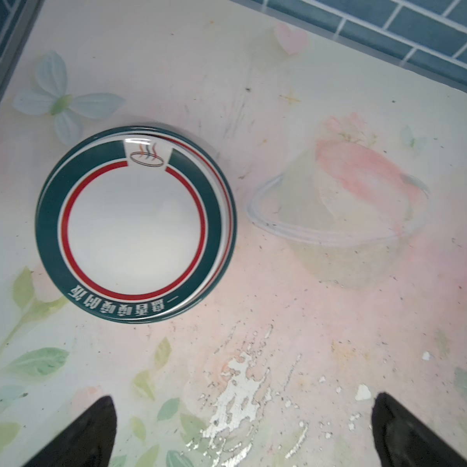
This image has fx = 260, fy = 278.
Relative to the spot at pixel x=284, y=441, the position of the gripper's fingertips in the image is higher.
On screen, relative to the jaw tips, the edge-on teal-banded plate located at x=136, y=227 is higher.
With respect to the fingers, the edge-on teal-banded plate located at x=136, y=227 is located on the left.
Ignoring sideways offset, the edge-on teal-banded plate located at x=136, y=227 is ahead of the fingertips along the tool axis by 21 centimeters.
